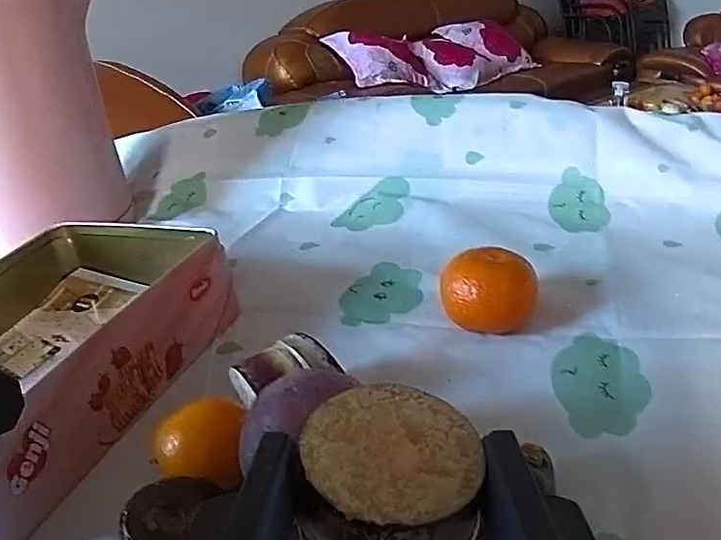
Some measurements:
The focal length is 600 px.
- To carry the orange at 486,285 over to the pink kettle, should the arm head toward the right side of the frame?
- no
- Using clock directions with 12 straight ahead, is the orange at 486,285 nearer 3 o'clock or 9 o'clock for someone in front of the camera facing it?
- 9 o'clock
- Using screen coordinates where y increases downward, is the dy needed to move a cursor from the orange at 486,285 to the pink kettle negative or positive?
- negative
- When handing tools across in bottom-to-top image order, which of the pink kettle or the orange at 486,285 passes over first?
- the orange
